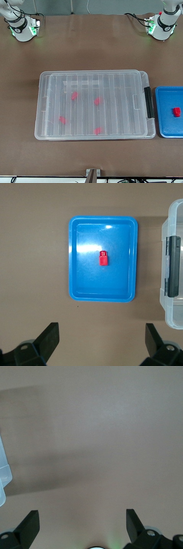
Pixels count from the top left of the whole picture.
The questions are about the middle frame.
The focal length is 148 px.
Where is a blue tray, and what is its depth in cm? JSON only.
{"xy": [74, 259], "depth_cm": 59.5}
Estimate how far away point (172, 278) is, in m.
0.427
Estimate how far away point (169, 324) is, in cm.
45.2
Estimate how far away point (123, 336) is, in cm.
63.8
